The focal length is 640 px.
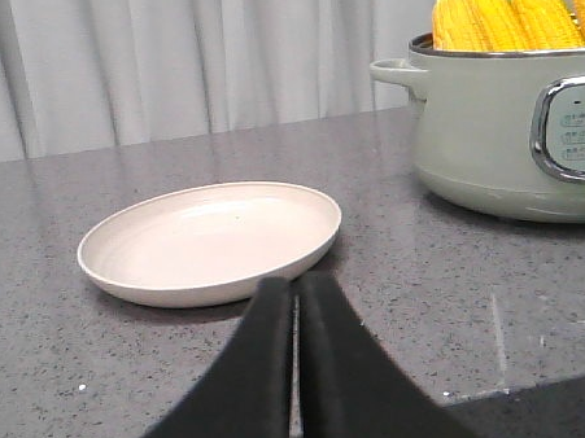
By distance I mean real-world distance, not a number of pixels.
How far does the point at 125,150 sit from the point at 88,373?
0.529 metres

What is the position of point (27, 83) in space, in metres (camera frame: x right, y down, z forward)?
(-0.355, -0.182, 0.853)

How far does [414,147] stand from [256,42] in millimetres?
412

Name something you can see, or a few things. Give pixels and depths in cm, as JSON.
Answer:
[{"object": "corn", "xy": [537, 1], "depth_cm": 58.4}, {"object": "beige plate", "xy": [212, 239], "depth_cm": 52.5}]

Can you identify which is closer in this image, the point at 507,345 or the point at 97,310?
the point at 507,345

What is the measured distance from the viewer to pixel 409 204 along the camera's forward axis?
570 mm

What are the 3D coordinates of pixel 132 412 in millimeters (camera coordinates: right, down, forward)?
(-82, 99, 343)

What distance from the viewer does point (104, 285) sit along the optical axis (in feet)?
1.407

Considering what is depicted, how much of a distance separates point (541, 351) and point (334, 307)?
11.23 inches

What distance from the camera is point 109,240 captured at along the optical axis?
51.3cm

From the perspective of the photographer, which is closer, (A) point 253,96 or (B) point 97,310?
(B) point 97,310

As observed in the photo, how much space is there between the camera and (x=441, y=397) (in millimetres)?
329

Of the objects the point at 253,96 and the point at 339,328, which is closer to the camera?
the point at 339,328

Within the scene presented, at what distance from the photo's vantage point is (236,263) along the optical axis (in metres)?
0.476

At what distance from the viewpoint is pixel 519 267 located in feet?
1.441

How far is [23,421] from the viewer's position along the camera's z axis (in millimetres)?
346

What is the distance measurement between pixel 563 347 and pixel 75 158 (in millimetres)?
677

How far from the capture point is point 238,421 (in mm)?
74
